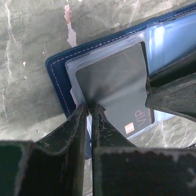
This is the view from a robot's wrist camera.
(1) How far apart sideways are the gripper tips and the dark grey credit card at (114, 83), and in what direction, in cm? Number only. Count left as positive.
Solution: -1.0
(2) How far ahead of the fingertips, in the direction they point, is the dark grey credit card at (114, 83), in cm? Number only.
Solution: 1.4
